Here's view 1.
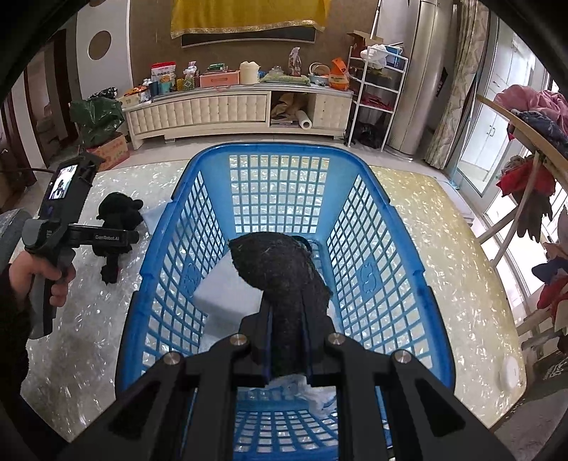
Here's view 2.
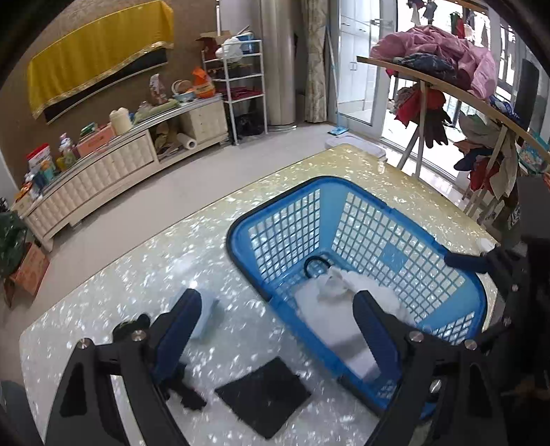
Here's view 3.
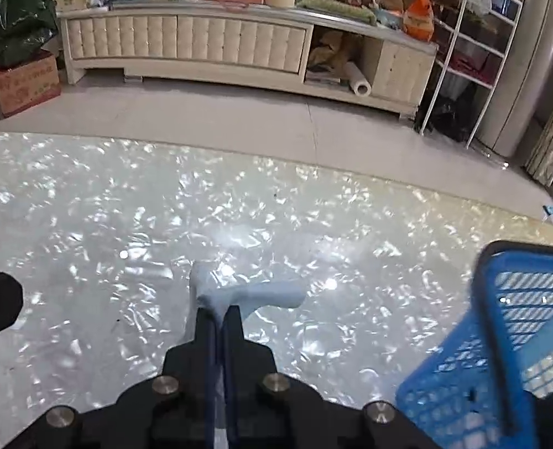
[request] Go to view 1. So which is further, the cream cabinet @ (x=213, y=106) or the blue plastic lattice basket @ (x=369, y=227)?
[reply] cream cabinet
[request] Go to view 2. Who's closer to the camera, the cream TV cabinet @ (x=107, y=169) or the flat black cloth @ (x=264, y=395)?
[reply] flat black cloth
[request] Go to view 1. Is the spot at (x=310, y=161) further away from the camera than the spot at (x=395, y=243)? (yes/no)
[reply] Yes.
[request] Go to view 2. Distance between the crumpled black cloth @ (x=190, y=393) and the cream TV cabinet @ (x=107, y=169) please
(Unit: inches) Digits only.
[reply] 55.8
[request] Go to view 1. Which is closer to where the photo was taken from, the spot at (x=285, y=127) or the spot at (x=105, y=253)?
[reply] spot at (x=105, y=253)
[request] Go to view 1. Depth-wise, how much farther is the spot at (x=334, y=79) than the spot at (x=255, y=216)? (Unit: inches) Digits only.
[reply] 34.5
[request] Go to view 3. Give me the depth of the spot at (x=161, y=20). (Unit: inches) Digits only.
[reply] 45.5
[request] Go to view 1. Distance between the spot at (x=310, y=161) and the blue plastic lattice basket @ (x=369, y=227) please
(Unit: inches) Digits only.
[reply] 3.7
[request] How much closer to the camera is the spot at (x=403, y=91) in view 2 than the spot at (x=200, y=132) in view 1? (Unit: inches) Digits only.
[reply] 29.9
